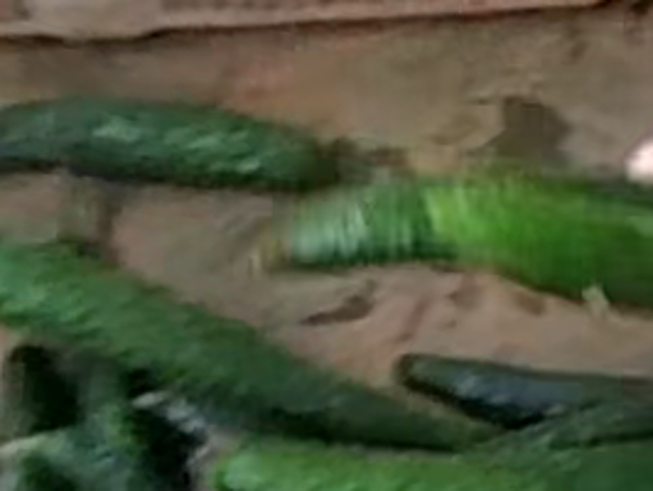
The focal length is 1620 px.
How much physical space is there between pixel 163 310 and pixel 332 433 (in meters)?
0.074

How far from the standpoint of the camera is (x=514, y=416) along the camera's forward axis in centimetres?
57.5

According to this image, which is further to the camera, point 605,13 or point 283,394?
point 605,13

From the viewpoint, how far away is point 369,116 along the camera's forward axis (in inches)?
26.47

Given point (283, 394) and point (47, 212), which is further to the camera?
point (47, 212)

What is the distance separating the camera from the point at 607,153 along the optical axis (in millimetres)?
664

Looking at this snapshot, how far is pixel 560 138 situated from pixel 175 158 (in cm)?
15.9

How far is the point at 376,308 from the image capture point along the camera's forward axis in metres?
0.617

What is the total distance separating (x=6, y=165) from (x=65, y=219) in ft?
0.104

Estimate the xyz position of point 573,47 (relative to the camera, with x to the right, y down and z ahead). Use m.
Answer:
(0.106, -0.085, 0.690)

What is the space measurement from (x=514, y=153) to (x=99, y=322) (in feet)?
0.631

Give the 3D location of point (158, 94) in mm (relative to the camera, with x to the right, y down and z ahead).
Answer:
(-70, -64, 687)

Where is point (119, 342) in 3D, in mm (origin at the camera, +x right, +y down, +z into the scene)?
(-72, 34, 576)

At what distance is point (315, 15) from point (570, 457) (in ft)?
0.847

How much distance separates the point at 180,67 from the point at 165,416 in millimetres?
180

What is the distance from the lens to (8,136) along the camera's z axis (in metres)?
0.657

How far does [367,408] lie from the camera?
582mm

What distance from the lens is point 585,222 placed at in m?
0.461

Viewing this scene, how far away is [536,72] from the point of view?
0.684 metres

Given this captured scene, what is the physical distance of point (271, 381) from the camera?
57.7 centimetres
